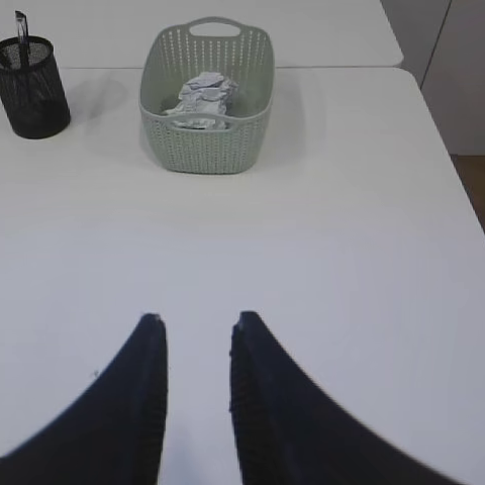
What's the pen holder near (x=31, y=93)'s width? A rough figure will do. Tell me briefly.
Probably around 3 inches.
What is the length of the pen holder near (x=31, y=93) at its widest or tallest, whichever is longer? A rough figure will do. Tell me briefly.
Best guess, 5 inches.
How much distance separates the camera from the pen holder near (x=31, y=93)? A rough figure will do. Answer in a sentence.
Its depth is about 24 inches.
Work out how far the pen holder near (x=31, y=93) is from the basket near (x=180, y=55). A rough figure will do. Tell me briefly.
approx 8 inches
